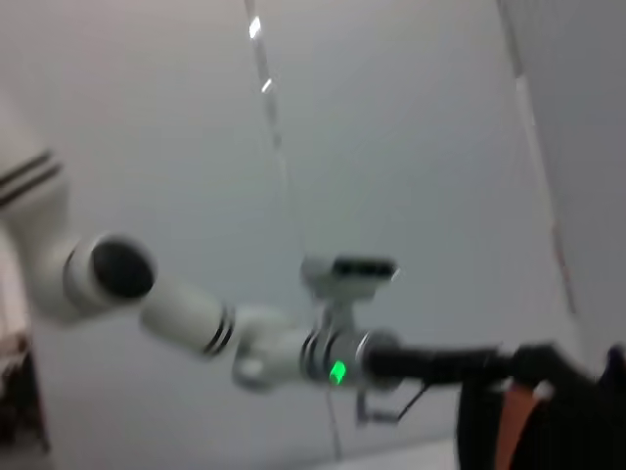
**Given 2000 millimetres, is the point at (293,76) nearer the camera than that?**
yes

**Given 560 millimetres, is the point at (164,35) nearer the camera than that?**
no

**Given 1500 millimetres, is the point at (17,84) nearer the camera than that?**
yes

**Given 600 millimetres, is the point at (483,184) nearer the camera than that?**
no

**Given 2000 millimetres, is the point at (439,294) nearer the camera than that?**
yes

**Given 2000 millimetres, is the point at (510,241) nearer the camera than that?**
yes

